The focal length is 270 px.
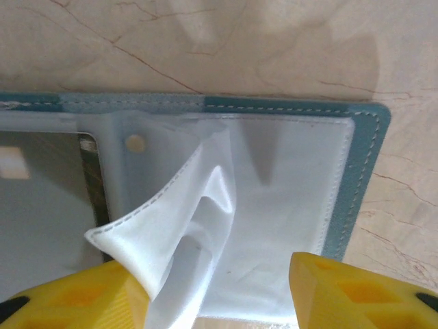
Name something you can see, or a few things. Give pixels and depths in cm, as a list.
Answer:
- card holder (359, 171): 9.8 cm

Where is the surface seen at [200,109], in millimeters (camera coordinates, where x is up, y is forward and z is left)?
(18, 86, 5)

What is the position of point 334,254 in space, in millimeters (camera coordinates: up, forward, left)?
(-38, 116, -51)

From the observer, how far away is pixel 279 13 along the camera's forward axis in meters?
0.07

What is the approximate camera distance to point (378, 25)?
0.08m

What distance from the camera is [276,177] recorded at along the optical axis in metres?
0.10

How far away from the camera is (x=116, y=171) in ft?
0.30

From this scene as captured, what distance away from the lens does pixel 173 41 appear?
0.08m

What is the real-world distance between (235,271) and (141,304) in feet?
0.16

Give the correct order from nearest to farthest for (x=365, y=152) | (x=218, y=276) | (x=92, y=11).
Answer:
(x=92, y=11)
(x=365, y=152)
(x=218, y=276)

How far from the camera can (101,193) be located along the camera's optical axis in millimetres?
96

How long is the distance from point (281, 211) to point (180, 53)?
0.07m

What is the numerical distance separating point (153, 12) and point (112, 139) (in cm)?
4.0

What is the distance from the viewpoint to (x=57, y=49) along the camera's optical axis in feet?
0.25

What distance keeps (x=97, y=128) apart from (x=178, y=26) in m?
0.04

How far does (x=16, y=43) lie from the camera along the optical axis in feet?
0.25

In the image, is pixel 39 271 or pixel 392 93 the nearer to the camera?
pixel 392 93
